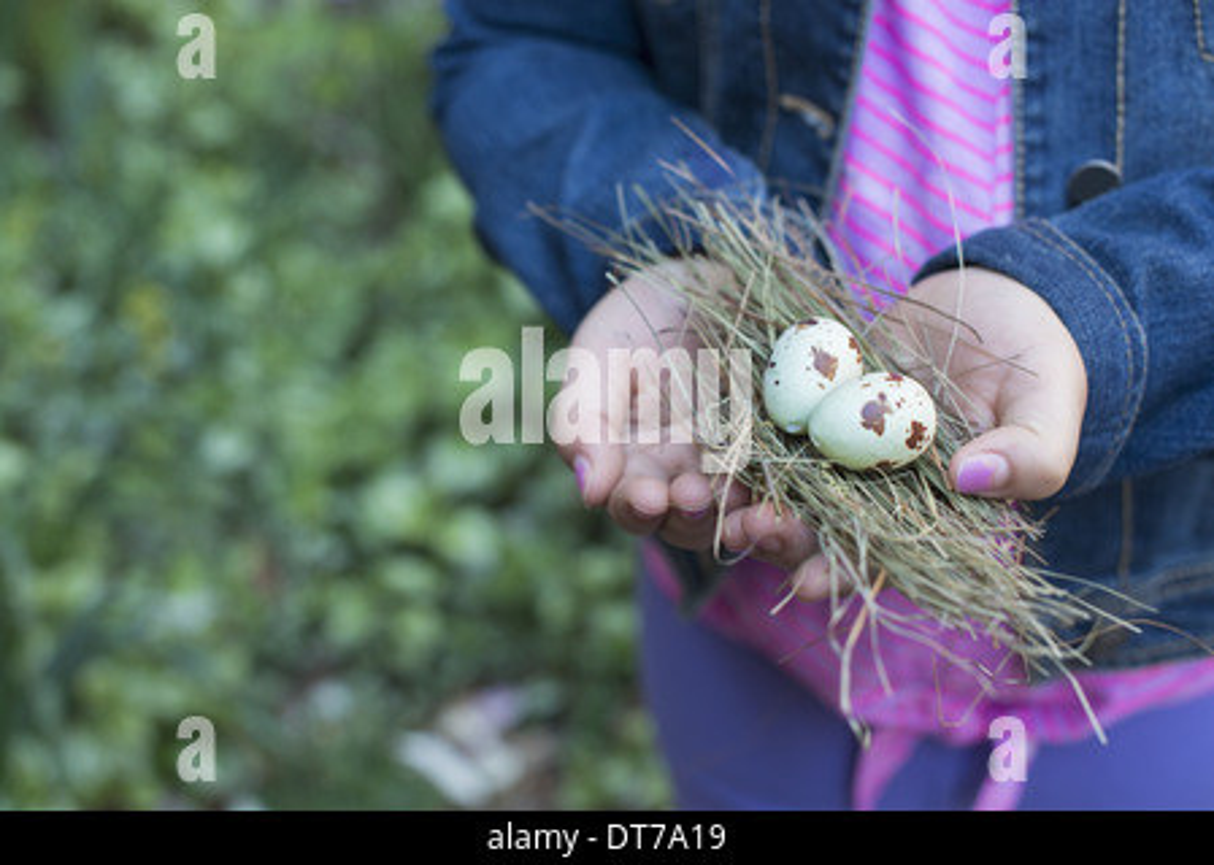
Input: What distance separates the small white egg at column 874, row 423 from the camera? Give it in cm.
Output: 48.4
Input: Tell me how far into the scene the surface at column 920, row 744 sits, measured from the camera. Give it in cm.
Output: 54.7
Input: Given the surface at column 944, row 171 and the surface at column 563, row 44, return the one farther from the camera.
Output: surface at column 563, row 44
